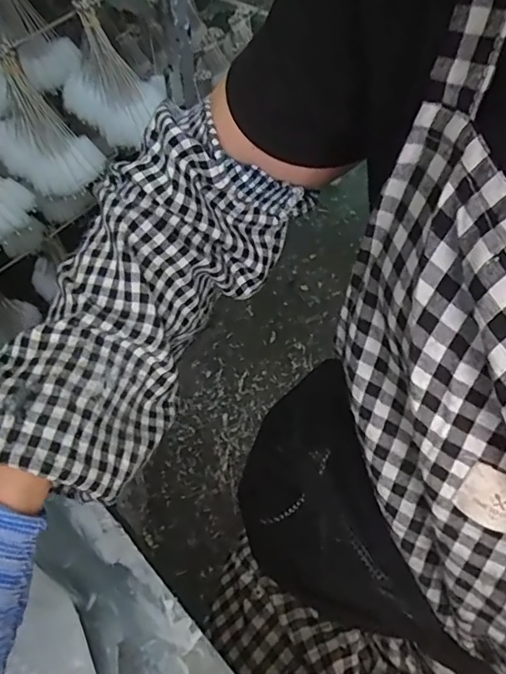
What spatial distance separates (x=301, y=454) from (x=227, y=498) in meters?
0.699

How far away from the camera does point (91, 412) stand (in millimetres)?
283

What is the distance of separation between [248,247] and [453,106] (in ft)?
0.578

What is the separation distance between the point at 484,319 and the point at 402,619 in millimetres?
252

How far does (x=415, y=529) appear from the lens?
1.014ft

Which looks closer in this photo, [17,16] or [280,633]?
[280,633]

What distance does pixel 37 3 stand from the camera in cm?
102.8

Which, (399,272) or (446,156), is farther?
(399,272)

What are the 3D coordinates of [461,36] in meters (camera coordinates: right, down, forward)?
(0.076, -0.110, 0.198)

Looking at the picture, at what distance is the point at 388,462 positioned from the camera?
0.991ft

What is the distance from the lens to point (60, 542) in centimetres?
36.4

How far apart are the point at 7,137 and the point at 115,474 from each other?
0.697m

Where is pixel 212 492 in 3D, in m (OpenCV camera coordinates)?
(-0.082, 0.316, 1.085)

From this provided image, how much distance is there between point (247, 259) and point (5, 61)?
0.543 m

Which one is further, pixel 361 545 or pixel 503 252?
pixel 361 545

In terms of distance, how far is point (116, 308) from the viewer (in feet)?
1.010

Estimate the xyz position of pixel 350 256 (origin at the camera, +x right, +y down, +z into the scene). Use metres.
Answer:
(0.259, -0.212, 1.426)

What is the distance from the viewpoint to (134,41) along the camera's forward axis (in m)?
1.515

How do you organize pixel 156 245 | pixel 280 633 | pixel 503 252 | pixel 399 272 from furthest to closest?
pixel 280 633 > pixel 156 245 > pixel 399 272 > pixel 503 252

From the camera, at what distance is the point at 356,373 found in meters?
0.293

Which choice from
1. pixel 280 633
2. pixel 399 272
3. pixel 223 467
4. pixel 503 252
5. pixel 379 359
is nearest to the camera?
pixel 503 252

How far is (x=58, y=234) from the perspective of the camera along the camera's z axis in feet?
3.385

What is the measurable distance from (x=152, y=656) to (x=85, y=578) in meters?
0.066
